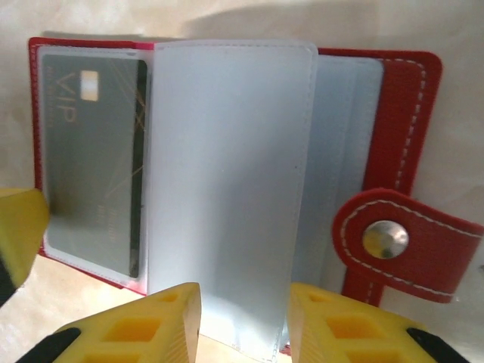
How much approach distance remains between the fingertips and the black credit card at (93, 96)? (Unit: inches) 1.9 inches.
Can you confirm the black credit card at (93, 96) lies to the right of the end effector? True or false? False.
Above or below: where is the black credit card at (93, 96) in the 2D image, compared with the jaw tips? Above.
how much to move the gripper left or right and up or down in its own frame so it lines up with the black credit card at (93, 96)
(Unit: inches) 2.3 inches to the left, then 2.1 inches up.
